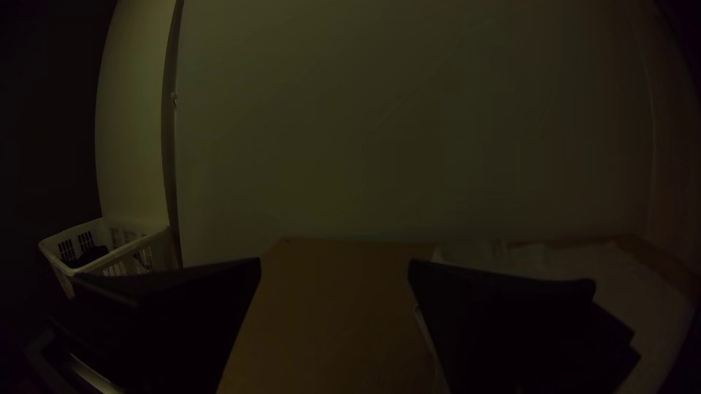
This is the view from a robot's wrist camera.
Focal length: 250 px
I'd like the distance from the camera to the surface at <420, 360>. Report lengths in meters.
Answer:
about 0.208 m
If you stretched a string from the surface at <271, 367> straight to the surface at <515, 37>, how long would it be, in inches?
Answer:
about 31.8 in
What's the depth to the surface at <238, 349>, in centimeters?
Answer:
about 22.9 cm
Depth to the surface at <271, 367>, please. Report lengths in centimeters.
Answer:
about 20.7 cm
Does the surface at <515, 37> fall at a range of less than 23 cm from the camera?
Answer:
no
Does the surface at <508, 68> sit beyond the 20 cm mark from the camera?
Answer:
yes
